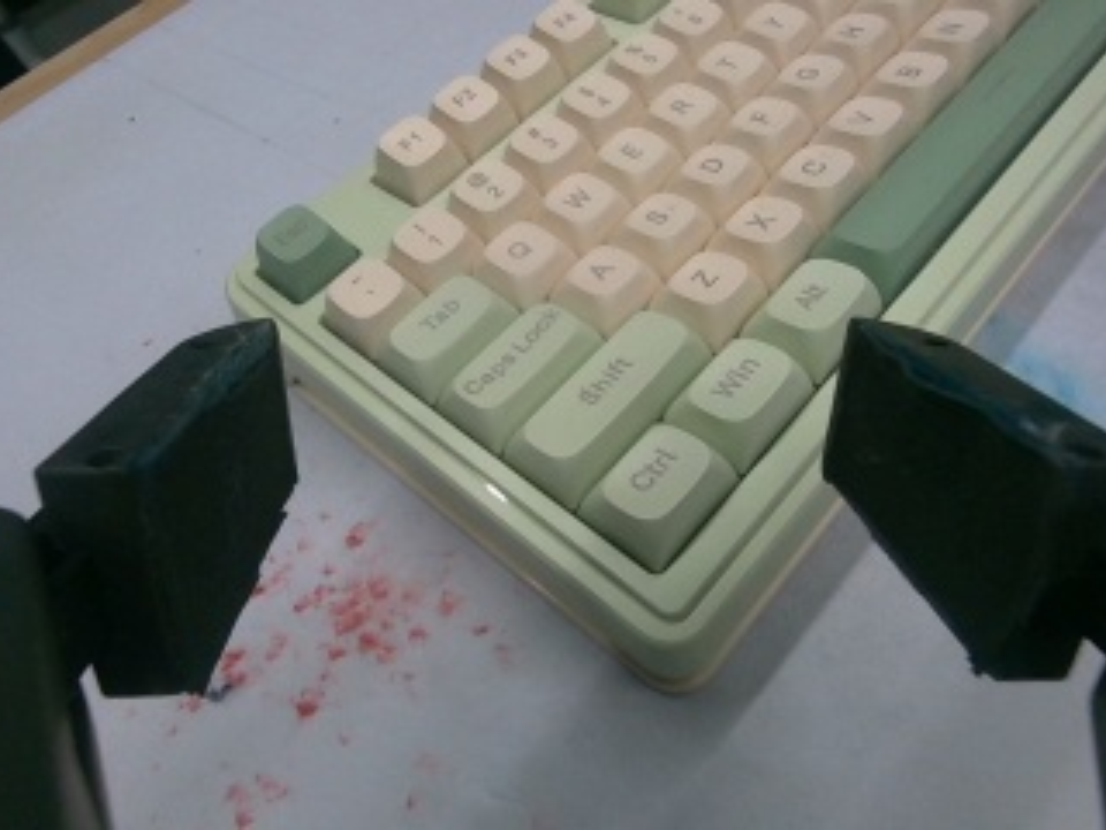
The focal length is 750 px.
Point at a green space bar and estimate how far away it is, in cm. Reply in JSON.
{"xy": [886, 236], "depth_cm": 14.4}
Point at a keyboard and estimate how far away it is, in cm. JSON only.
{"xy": [706, 178], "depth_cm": 16.1}
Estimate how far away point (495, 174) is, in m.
0.17
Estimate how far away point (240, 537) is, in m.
0.09
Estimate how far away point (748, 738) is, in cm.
12.5
